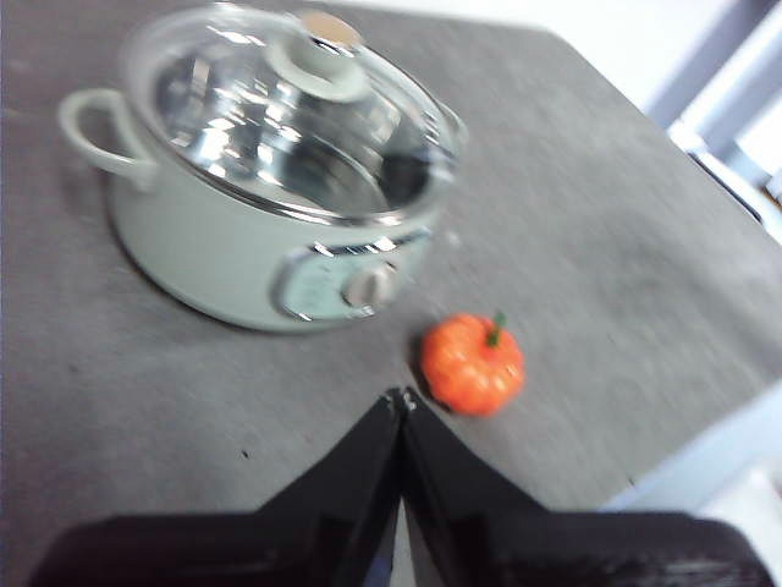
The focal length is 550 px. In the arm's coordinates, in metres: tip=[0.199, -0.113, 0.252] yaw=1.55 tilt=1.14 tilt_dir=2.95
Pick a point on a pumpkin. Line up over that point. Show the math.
Pumpkin: pixel (473, 363)
Where the gripper would land: below the image
Gap right in the image ≈ 0.134 m
Gap up in the image ≈ 0.183 m
Image right, in the arm's axes = (cos(yaw), sin(yaw)) = (cos(1.55), sin(1.55)) = (0.021, 1.000)
Image up, in the arm's axes = (-sin(yaw), cos(yaw)) = (-1.000, 0.021)
Move = gap right * image right + gap up * image up = 0.134 * (0.021, 1.000) + 0.183 * (-1.000, 0.021) = (-0.180, 0.138) m
Target = tip + move = (0.199, -0.113) + (-0.180, 0.138) = (0.019, 0.025) m
Length of the move = sqrt((-0.180)^2 + 0.138^2) = 0.227 m
Already lined up (within 0.02 m)? 0.227 >= 0.02, so no
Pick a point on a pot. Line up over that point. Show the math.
Pot: pixel (263, 171)
Where the gripper would land: below the image
Gap right in the image ≈ -0.057 m
Gap up in the image ≈ 0.368 m
Image right, in the arm's axes = (cos(yaw), sin(yaw)) = (cos(1.55), sin(1.55)) = (0.021, 1.000)
Image up, in the arm's axes = (-sin(yaw), cos(yaw)) = (-1.000, 0.021)
Move = gap right * image right + gap up * image up = -0.057 * (0.021, 1.000) + 0.368 * (-1.000, 0.021) = (-0.369, -0.049) m
Target = tip + move = (0.199, -0.113) + (-0.369, -0.049) = (-0.170, -0.162) m
Length of the move = sqrt((-0.369)^2 + (-0.049)^2) = 0.372 m
Already lined up (within 0.02 m)? 0.372 >= 0.02, so no
